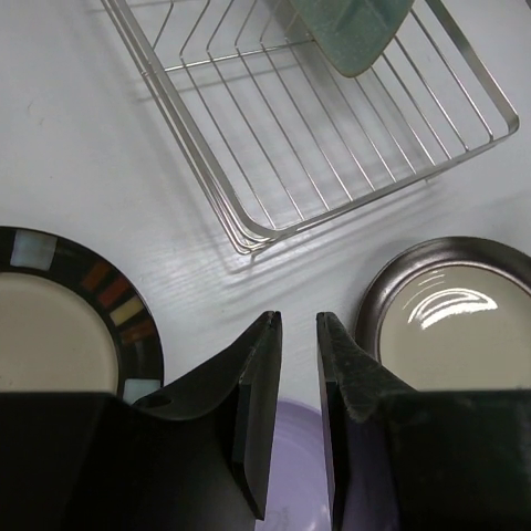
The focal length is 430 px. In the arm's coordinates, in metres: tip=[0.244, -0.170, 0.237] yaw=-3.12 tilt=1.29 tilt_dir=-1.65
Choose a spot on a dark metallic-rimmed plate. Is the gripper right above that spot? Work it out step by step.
Dark metallic-rimmed plate: at (481, 253)
Where the gripper would land: (214, 392)
Offset right in the picture ≈ 0.248 m
Offset up in the picture ≈ 0.138 m
Picture right, in the arm's axes = (cos(yaw), sin(yaw)) = (cos(-3.12), sin(-3.12)) = (-1.000, -0.022)
Picture up, in the arm's axes = (-sin(yaw), cos(yaw)) = (0.022, -1.000)
Move = offset right × picture right + offset up × picture up = 0.248 × (-1.000, -0.022) + 0.138 × (0.022, -1.000) = (-0.245, -0.143) m
Goal = tip + move = (0.244, -0.170) + (-0.245, -0.143) = (-0.001, -0.313) m
Distance to move = √((-0.245)² + (-0.143)²) = 0.284 m
Lined up (within 0.02 m)? 0.284 ≥ 0.02, so no
